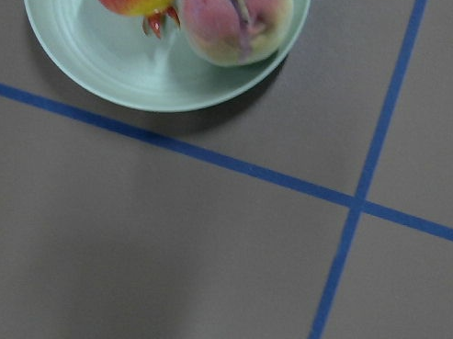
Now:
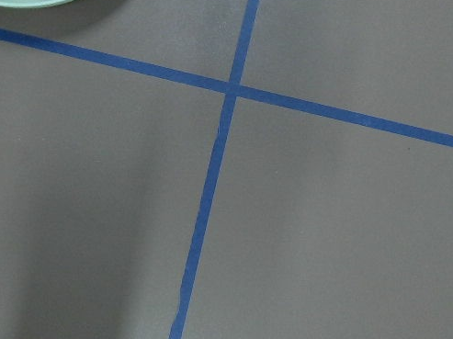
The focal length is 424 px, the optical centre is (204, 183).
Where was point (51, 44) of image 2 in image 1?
[172, 143]
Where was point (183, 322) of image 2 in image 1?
out of view
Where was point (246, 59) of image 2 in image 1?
[374, 173]
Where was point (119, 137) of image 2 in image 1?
[236, 246]
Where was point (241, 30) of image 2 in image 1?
[370, 142]
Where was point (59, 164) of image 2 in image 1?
[170, 271]
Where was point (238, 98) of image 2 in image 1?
[362, 214]
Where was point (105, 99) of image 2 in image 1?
[223, 205]
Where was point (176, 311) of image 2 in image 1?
out of view
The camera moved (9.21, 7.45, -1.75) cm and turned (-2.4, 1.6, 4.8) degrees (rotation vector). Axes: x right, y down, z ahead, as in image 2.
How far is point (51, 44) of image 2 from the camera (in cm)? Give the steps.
In image 1: (172, 143)
Lens distortion: small
With the camera's turn undone = (172, 143) rotated by (2.4, -1.6, -4.8) degrees = (156, 128)
Parallax in x = 156 − 51 = 105 px
Pixels from centre = 156 − 204 = -48 px
Depth = (focal length × move right − pixels from centre × move ahead) / parallax = (424 × 9.21 − (-48) × (-1.75)) / 105 = (3905.04 − 84) / 105 = 3821.04 / 105 = 36.4 cm
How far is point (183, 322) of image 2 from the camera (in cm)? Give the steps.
In image 1: out of view, so can't triangulate
Estimated depth ≈ 35.8 cm
